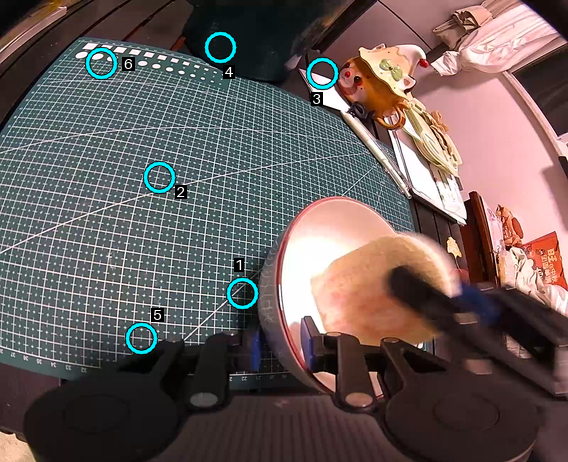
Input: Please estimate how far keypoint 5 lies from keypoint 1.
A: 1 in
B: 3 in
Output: B
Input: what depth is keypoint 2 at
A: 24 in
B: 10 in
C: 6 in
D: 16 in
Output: C
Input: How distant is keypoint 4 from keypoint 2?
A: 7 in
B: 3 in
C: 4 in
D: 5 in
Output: D
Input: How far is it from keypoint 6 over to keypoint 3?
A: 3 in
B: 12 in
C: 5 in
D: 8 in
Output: B
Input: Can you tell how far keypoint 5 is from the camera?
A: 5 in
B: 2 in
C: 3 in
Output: A
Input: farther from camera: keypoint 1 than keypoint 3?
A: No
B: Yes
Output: A
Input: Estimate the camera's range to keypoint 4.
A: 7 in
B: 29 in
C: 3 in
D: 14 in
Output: A
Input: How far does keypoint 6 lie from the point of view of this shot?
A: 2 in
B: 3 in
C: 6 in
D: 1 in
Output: C
